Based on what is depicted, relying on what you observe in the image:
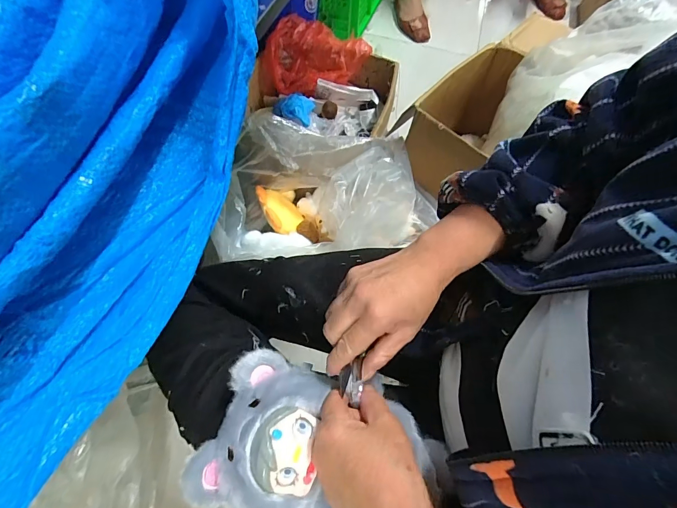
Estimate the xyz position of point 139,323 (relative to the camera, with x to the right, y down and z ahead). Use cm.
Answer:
(-11.3, 3.9, 20.3)

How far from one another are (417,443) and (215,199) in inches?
9.80

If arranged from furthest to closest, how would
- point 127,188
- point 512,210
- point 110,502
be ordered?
1. point 110,502
2. point 512,210
3. point 127,188

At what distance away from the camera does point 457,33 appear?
1242 mm

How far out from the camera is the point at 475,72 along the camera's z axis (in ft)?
2.474

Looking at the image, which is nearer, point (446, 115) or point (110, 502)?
point (110, 502)

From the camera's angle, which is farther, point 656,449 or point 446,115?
point 446,115

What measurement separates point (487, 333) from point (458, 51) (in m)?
1.245

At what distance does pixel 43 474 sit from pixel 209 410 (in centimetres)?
17.7

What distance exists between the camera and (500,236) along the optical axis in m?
0.303

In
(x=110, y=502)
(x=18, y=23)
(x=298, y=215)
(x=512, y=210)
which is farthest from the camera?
(x=298, y=215)

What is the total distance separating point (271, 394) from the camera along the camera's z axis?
0.290 m

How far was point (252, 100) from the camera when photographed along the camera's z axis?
0.778 meters

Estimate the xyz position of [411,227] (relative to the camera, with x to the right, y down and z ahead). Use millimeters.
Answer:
(141, -51, 691)

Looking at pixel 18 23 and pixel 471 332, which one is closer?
pixel 18 23

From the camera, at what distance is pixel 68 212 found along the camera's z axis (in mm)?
164

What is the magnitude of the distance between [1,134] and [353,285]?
0.754ft

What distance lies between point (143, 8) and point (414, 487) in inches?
13.41

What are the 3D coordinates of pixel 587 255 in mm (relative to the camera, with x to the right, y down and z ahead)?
(148, 1, 213)

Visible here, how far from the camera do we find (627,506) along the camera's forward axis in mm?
141

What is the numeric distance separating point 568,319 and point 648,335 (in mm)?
43

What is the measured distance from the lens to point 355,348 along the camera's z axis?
11.40 inches

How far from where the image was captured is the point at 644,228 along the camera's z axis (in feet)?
0.612
